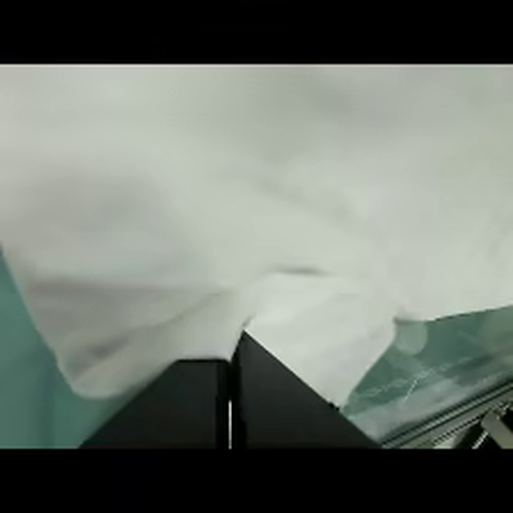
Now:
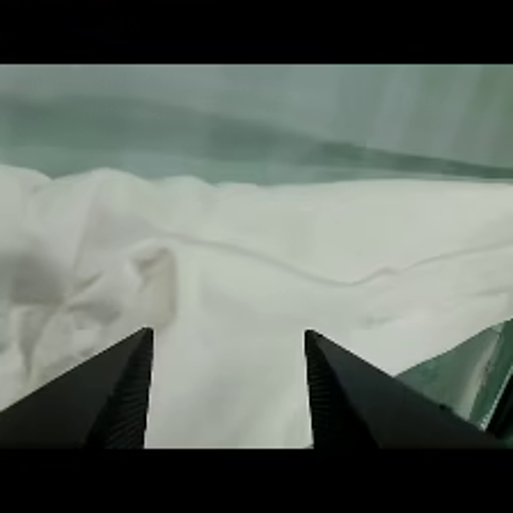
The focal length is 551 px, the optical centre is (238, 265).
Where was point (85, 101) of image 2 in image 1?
out of view
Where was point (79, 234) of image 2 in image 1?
out of view
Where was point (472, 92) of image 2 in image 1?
out of view
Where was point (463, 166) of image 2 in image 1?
out of view
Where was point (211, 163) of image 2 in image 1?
out of view
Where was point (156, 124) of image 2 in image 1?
out of view
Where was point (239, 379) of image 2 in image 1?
out of view
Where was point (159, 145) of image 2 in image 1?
out of view
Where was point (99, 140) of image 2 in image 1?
out of view
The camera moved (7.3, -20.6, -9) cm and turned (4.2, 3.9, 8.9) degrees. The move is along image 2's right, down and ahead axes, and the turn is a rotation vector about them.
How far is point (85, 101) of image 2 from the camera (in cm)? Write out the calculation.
In image 1: out of view, so can't triangulate
Estimated depth ≈ 17.3 cm
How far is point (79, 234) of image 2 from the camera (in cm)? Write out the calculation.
In image 1: out of view, so can't triangulate
Estimated depth ≈ 18.7 cm
